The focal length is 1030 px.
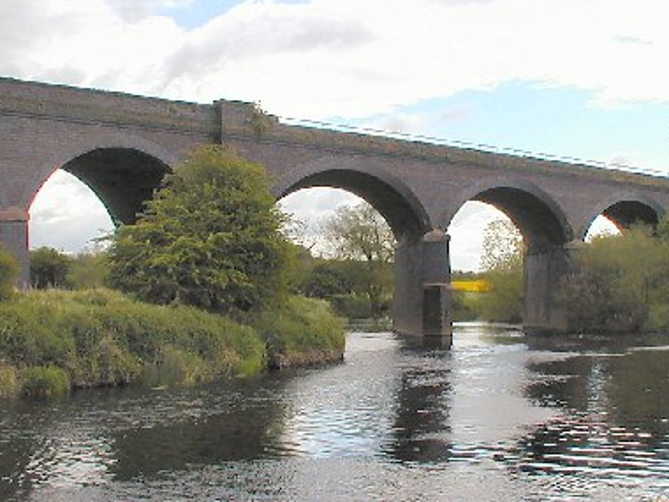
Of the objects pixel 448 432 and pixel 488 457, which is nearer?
pixel 488 457

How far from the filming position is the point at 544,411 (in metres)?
17.5

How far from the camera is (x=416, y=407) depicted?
18180mm

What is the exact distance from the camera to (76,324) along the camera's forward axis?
22.1 meters

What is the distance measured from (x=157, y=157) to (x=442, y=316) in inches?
597

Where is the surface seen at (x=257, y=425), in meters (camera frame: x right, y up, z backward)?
(-1.16, -2.66, -15.87)

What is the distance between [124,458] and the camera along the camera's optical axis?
42.1ft

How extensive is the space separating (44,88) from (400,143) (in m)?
15.6

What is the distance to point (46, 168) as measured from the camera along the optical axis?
30375mm

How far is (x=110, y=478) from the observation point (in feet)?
38.0

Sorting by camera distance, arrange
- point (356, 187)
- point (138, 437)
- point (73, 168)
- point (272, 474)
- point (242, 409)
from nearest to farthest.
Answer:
point (272, 474), point (138, 437), point (242, 409), point (73, 168), point (356, 187)

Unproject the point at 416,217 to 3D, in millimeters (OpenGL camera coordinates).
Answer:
(3432, 1401, -43225)

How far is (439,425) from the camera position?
15.9 m

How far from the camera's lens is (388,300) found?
2678 inches

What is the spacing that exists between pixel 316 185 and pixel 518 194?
10721 mm

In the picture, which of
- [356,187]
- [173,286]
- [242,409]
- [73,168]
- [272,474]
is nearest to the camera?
[272,474]

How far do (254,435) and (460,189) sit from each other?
30335 millimetres

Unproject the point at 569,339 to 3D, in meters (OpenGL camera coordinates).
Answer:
(9.78, -3.67, -42.57)

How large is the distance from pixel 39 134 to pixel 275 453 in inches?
772

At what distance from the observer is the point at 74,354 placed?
842 inches

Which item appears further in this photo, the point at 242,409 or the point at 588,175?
the point at 588,175

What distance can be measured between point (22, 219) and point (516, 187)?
943 inches

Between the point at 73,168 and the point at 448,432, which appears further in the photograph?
the point at 73,168
